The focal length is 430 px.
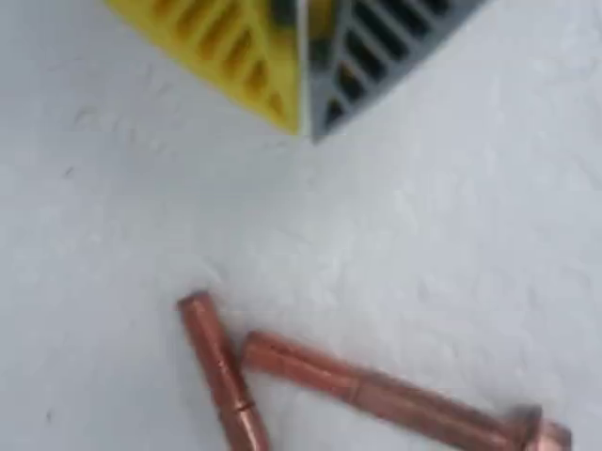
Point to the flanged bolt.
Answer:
(395, 396)

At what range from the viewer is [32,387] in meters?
0.162

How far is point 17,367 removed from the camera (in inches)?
6.44

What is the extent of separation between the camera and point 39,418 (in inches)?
6.28
